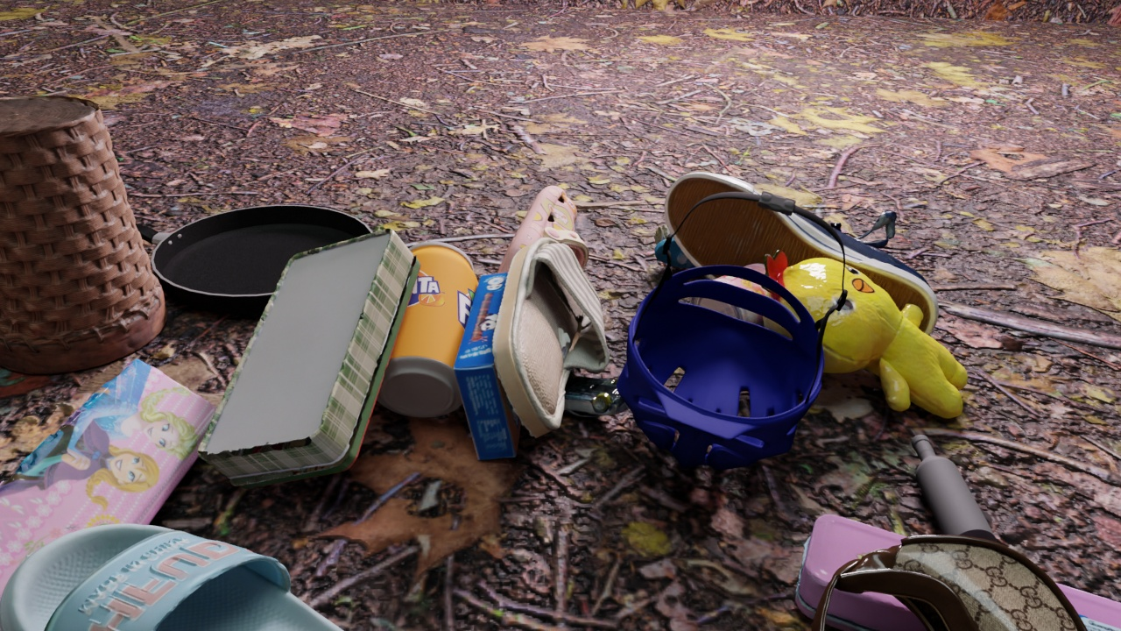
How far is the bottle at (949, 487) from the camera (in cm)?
59.0
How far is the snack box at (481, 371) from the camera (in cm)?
65.9
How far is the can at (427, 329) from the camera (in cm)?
67.7
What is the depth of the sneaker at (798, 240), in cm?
84.1
